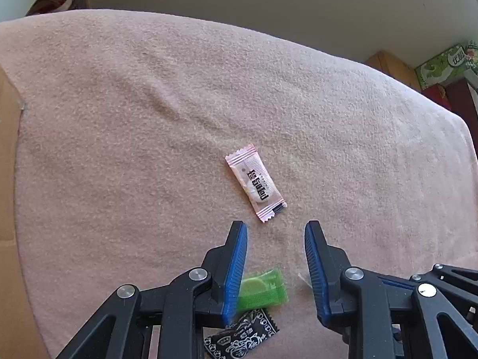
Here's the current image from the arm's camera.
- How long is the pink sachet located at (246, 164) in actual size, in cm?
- 4.9 centimetres.
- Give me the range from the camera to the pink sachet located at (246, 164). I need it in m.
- Close to 0.157 metres.
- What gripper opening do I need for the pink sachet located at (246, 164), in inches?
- Somewhere near 0.7 inches.
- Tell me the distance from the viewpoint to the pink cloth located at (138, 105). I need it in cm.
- Approximately 13.6 centimetres.
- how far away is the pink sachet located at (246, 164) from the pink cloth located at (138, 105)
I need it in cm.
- They're about 8.2 centimetres apart.
